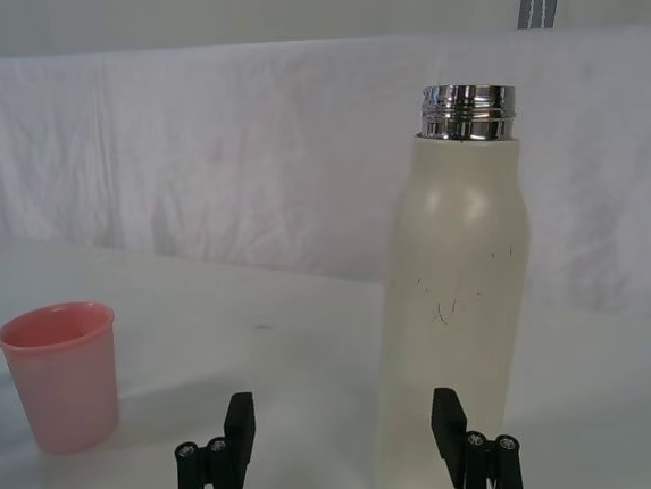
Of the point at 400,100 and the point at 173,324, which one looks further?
the point at 400,100

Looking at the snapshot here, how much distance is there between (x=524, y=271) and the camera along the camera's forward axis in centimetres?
20.5

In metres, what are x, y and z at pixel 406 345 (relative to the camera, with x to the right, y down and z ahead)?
(0.039, 0.049, 0.215)

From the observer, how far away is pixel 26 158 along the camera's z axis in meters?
0.813

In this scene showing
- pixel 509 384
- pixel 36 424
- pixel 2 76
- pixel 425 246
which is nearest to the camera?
pixel 425 246

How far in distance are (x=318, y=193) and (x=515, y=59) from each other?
29.4 cm

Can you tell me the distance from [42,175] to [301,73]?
1.749 feet

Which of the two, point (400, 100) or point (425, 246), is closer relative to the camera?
point (425, 246)

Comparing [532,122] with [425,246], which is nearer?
[425,246]

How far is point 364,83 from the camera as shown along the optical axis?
0.579 meters

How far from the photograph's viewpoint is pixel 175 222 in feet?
2.423

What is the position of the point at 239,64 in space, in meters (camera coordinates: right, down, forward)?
(-0.120, -0.251, 0.631)

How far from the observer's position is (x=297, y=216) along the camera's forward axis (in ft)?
2.167

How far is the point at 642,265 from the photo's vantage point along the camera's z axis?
0.527 meters

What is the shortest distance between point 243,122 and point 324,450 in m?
0.490

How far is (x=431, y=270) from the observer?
198 mm

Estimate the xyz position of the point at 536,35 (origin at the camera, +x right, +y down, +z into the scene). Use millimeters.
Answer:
(239, -236, 509)

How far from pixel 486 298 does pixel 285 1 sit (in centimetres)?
77.5

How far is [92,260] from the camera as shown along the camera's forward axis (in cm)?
70.5

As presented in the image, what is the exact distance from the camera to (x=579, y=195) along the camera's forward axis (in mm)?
530

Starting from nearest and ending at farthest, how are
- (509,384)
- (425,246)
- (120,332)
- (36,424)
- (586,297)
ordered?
(425,246) → (36,424) → (509,384) → (120,332) → (586,297)

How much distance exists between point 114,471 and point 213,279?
0.359 meters

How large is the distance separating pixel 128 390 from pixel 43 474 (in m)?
0.092
